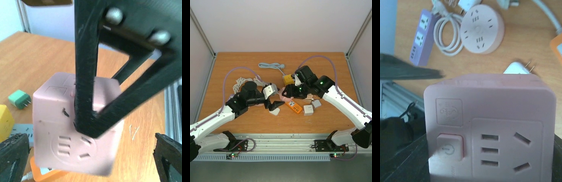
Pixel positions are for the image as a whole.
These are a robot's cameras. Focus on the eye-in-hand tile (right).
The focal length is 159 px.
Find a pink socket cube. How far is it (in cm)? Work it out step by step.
Pixel: (490, 125)
Endpoints: (426, 127), (554, 127)
Span in the image = 554 - 426 = 128 px
True span ≈ 5.9 cm
Distance from the camera = focal length * true span / span in the image = 159 * 5.9 / 128 = 7.3 cm
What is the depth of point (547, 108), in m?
0.066
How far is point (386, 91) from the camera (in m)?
0.644
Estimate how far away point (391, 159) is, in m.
0.064
